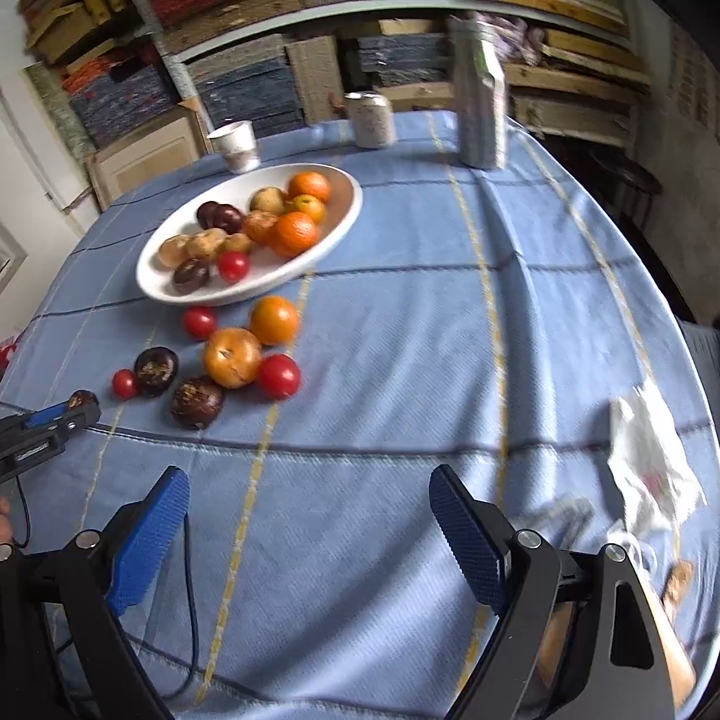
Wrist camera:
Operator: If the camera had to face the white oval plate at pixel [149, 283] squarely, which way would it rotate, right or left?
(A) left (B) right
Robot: (A)
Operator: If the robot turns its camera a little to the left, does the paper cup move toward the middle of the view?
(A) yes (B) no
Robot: (A)
